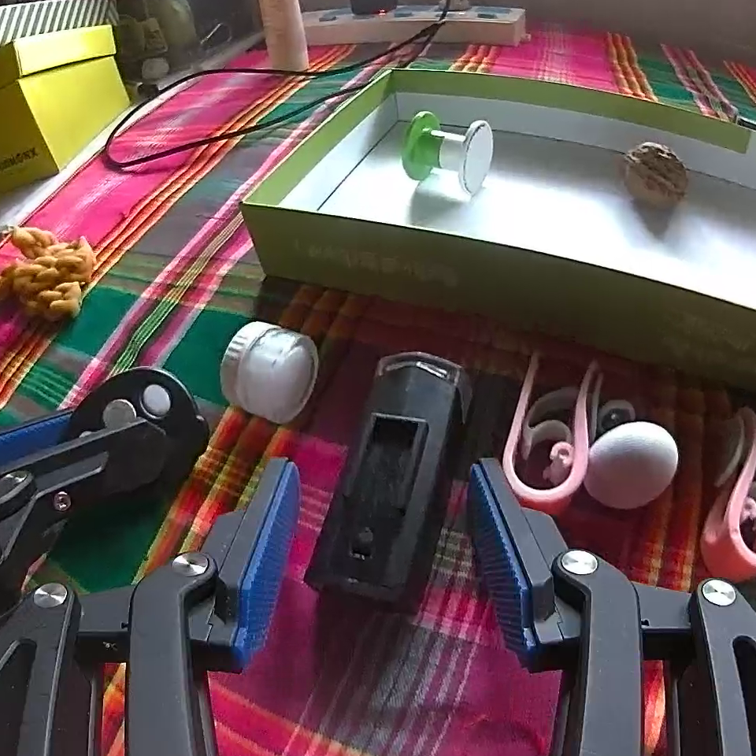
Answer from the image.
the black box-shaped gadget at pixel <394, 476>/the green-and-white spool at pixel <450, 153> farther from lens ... green-and-white spool
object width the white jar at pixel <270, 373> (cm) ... 2.8
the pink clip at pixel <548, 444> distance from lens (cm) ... 12.0
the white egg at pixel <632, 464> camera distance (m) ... 0.103
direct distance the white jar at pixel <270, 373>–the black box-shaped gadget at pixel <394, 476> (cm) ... 4.6
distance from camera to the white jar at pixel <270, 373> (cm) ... 13.1
